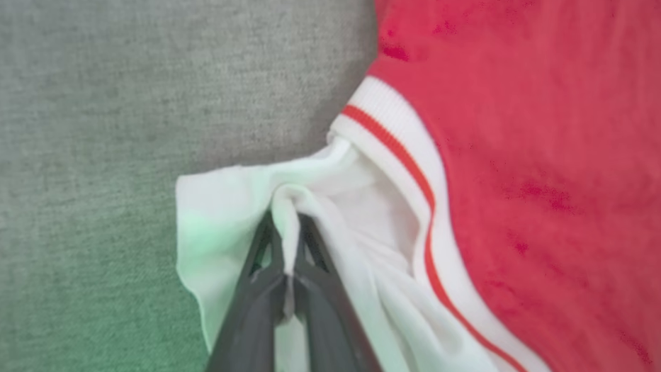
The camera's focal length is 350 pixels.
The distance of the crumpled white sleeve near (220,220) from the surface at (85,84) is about 2.1 inches.
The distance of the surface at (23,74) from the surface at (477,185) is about 5.4 inches.
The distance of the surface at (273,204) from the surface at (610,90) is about 5.2 inches.
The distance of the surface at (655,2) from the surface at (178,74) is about 7.0 inches.
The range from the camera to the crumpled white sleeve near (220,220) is 3.4 inches.
